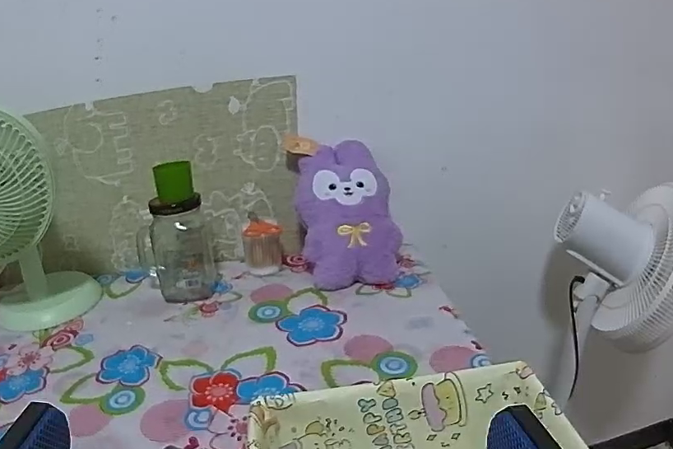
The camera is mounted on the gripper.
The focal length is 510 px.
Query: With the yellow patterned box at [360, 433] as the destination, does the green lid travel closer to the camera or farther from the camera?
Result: Closer.
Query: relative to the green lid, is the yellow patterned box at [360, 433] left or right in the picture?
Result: Right.
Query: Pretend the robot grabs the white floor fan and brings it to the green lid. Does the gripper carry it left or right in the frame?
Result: Left.
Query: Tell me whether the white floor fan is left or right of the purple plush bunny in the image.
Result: Right.
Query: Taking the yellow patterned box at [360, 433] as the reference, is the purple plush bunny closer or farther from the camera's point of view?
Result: Farther.
